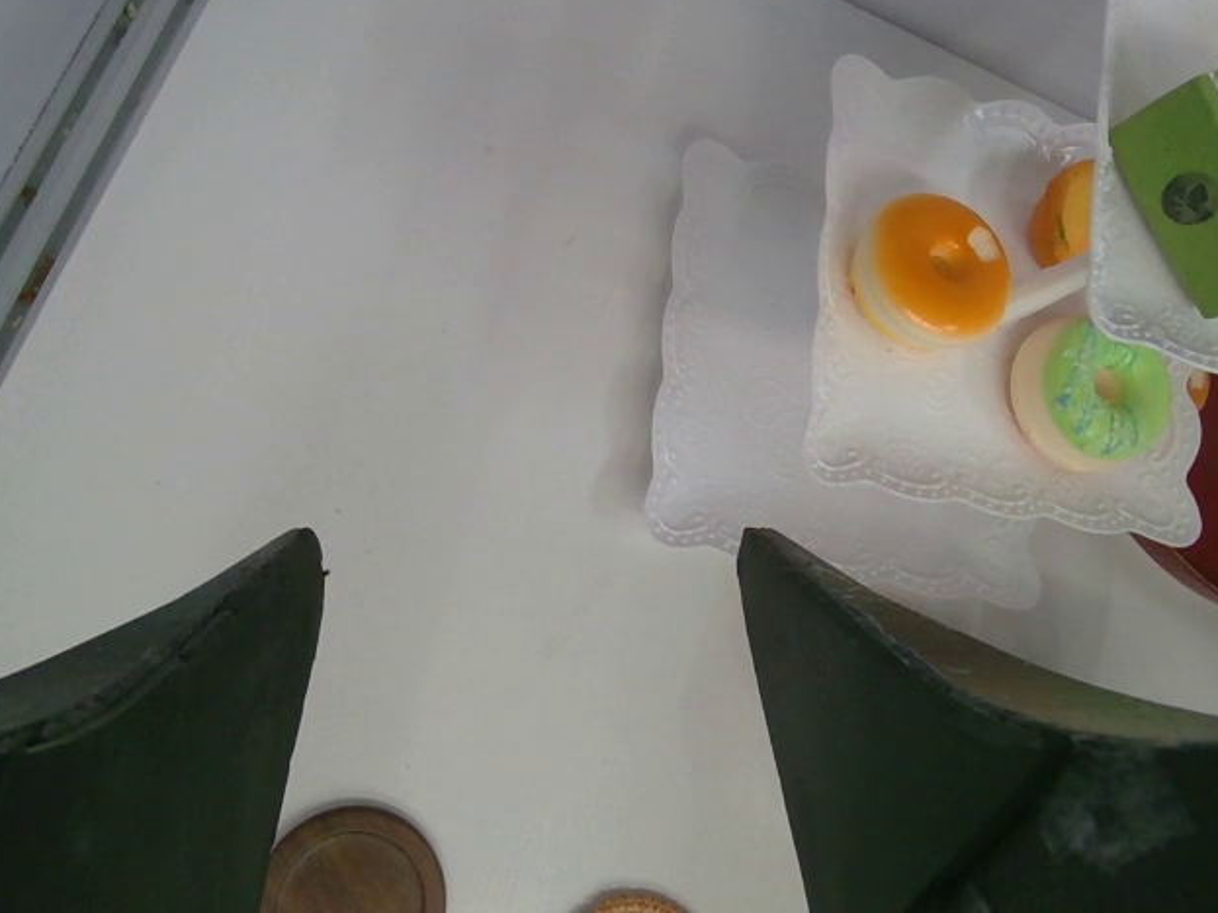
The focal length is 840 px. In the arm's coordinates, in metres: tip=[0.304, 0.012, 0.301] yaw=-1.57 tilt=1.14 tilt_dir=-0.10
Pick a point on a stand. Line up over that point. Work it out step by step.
Stand: pixel (743, 425)
Going straight down, the gripper lands at: (412, 620)
Gap right in the picture ≈ 0.185 m
Gap up in the picture ≈ 0.110 m
Picture right, in the arm's axes = (cos(yaw), sin(yaw)) = (cos(-1.57), sin(-1.57)) = (0.001, -1.000)
Picture up, in the arm's axes = (-sin(yaw), cos(yaw)) = (1.000, 0.001)
Move = gap right × picture right + gap up × picture up = 0.185 × (0.001, -1.000) + 0.110 × (1.000, 0.001) = (0.110, -0.185) m
Goal = tip + move = (0.304, 0.012) + (0.110, -0.185) = (0.414, -0.173) m
Distance to move = √(0.110² + (-0.185)²) = 0.215 m
Lined up to begin with (within 0.02 m)? 0.215 ≥ 0.02, so no
